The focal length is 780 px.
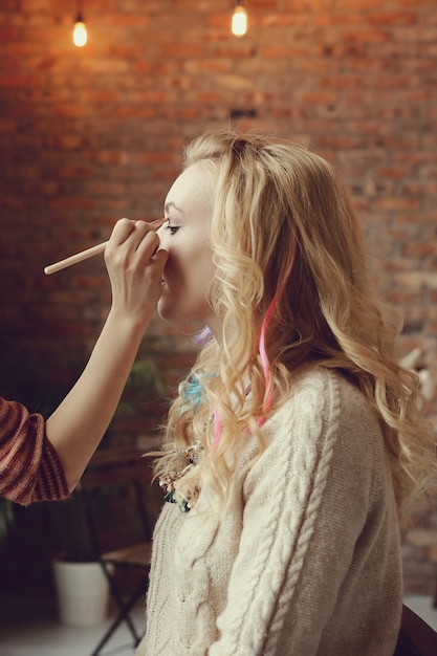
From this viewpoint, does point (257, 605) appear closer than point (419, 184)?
Yes

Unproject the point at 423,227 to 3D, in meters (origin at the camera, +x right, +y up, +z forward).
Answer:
(0.88, 0.43, 3.36)

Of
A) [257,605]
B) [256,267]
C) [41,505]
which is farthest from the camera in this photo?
[41,505]

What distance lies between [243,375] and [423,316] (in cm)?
241

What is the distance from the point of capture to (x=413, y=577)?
338 cm

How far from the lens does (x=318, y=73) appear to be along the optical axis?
333 centimetres

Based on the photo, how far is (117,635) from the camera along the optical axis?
2.96 metres

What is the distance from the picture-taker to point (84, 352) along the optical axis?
3387 mm

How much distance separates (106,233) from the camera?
135 inches

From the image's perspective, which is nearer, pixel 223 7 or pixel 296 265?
pixel 296 265

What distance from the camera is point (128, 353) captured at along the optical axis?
3.48 ft

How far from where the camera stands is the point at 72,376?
3342 mm

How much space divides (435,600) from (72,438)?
254cm

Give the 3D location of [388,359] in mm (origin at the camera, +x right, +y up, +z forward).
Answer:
(236, -45, 1090)

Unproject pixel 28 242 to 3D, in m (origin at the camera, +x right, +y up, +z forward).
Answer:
(-0.83, 0.38, 3.44)

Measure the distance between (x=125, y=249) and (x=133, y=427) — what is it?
96.1 inches

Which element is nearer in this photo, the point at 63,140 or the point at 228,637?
the point at 228,637

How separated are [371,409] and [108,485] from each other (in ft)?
7.77

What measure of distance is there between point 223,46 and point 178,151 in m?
0.48

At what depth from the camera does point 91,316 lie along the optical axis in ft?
11.4

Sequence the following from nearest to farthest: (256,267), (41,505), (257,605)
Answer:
(257,605) → (256,267) → (41,505)

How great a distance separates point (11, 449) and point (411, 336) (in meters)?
2.60

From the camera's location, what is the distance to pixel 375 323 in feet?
3.69
